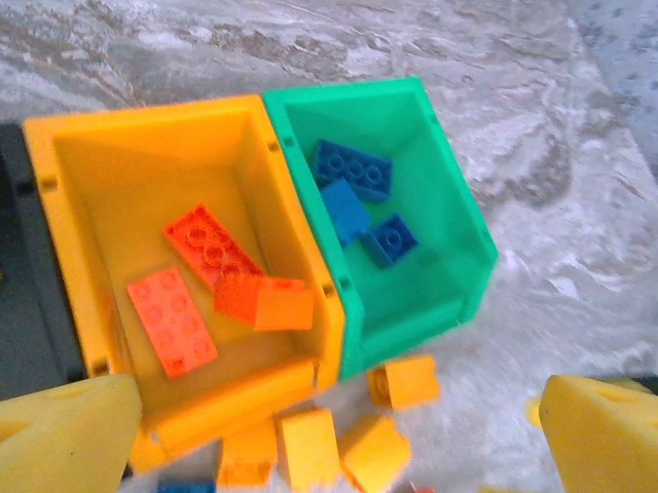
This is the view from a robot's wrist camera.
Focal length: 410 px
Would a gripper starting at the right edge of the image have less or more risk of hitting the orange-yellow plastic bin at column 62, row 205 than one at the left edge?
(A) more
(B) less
B

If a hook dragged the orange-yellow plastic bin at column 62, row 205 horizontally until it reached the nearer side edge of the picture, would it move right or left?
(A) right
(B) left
B

